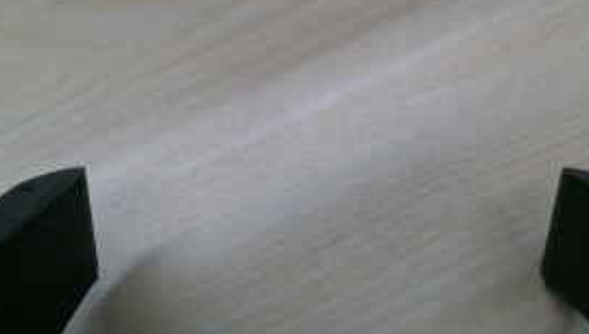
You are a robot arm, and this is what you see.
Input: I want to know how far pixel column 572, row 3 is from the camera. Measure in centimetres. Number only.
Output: 17.6
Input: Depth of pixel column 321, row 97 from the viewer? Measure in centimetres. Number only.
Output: 15.9
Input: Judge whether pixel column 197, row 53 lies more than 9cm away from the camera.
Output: Yes
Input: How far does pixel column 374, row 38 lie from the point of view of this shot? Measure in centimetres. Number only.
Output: 17.0
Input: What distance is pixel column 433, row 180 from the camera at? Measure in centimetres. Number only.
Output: 14.4
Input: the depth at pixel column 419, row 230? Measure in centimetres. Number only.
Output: 13.7
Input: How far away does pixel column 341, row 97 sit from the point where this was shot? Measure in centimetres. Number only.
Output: 15.9
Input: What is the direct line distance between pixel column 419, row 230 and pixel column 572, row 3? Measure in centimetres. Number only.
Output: 11.0
